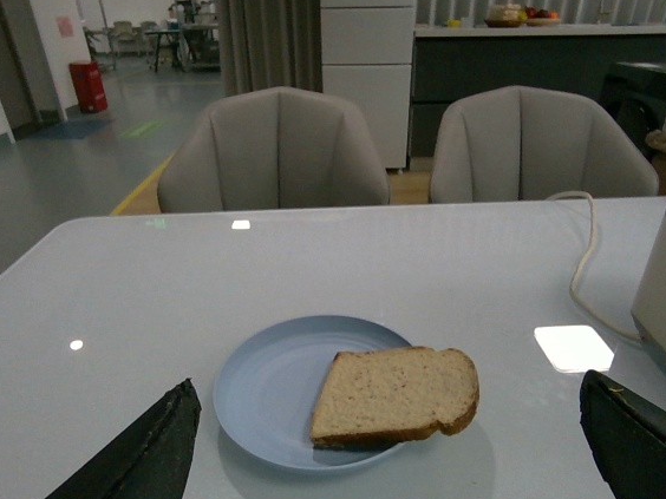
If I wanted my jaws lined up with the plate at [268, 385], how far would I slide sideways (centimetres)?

left by 7.1 centimetres

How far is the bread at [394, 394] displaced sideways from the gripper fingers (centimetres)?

right by 4.3 centimetres

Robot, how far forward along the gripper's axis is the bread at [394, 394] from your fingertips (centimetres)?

approx. 21.8 centimetres

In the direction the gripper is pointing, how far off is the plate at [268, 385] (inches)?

approx. 10.4 inches

